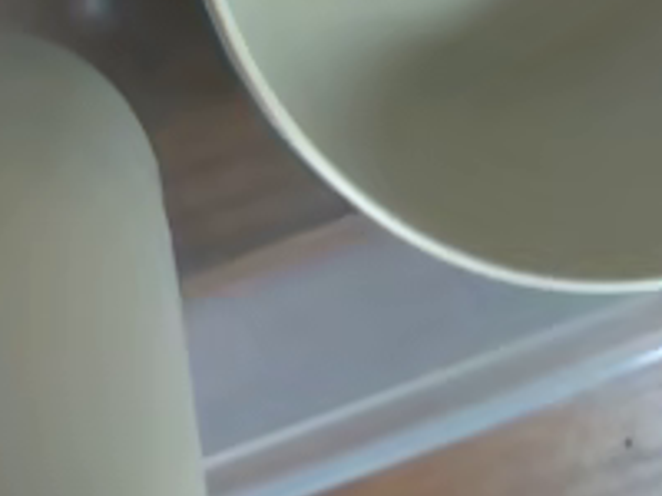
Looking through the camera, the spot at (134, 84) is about 27.6 cm away.
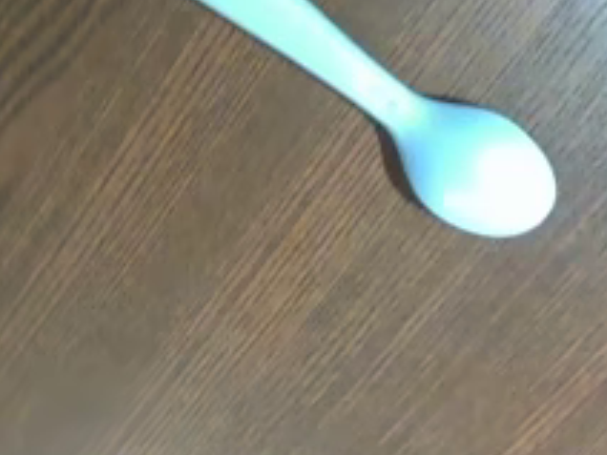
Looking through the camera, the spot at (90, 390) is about 29.5 cm away.
